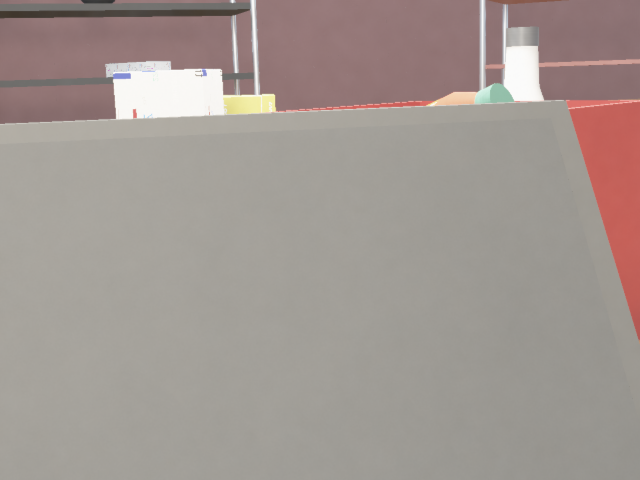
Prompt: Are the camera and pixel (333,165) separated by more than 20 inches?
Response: No.

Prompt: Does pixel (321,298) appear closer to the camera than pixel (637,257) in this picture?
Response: Yes.

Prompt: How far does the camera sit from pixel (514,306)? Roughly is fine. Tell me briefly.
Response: Depth: 12 inches.

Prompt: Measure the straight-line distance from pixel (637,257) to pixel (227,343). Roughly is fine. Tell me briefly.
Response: About 16 inches, straight-line.

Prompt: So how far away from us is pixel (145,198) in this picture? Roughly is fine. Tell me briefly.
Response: Depth: 11 inches.

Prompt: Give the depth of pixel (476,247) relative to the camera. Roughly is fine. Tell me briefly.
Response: Somewhere near 12 inches.

